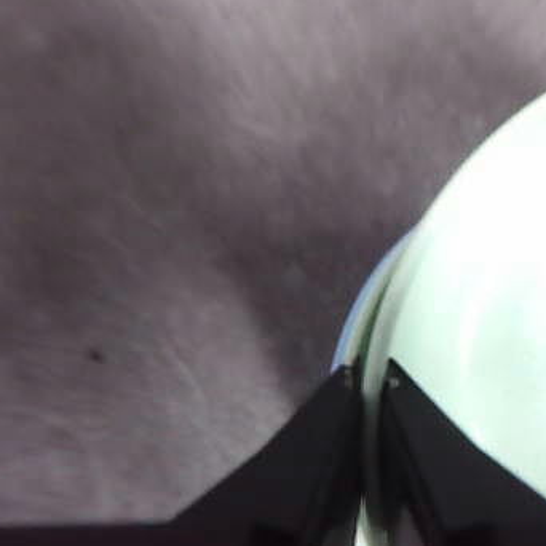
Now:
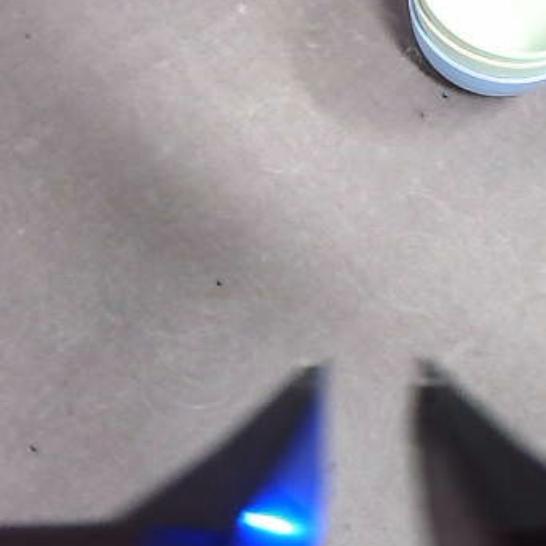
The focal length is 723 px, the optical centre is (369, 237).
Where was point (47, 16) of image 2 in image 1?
out of view
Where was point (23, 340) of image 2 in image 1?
out of view
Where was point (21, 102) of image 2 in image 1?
out of view
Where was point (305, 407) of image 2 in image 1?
on the gripper
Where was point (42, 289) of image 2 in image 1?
out of view
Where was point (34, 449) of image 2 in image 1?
out of view
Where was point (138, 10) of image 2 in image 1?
out of view
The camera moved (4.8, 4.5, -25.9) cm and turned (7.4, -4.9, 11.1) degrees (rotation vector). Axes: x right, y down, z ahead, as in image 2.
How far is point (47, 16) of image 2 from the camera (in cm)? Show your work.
Match in image 1: out of view, so can't triangulate
Depth: about 55.0 cm
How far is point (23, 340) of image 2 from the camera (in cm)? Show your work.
Match in image 1: out of view, so can't triangulate
Depth: about 46.4 cm
